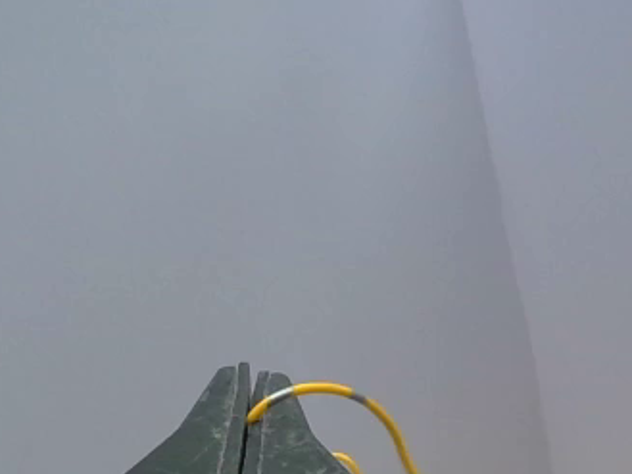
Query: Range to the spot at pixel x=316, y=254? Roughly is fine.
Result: approx. 87 cm
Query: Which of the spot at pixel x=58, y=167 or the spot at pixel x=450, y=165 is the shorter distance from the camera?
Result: the spot at pixel x=58, y=167
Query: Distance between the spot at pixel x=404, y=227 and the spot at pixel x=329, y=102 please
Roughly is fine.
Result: approx. 19 cm
